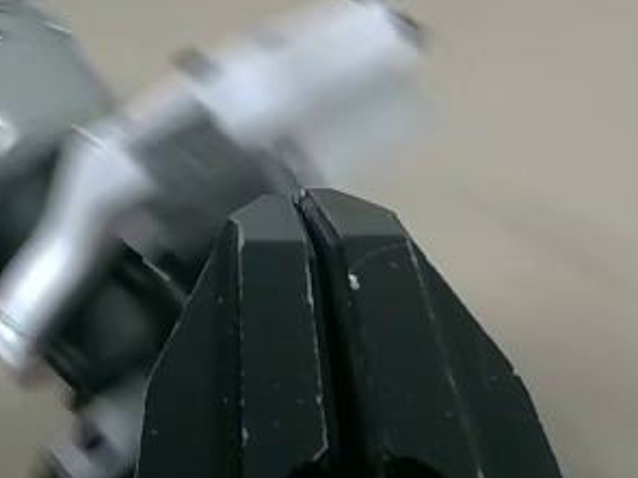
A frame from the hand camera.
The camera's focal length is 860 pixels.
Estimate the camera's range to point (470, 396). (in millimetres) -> I'd estimate 70 millimetres.
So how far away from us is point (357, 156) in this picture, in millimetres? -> The depth is 165 millimetres.
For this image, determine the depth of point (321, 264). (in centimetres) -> Estimated at 8.2 centimetres.
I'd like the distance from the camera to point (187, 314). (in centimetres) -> Depth: 7.5 centimetres.
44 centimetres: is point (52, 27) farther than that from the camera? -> no
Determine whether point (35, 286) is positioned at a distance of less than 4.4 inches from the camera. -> no
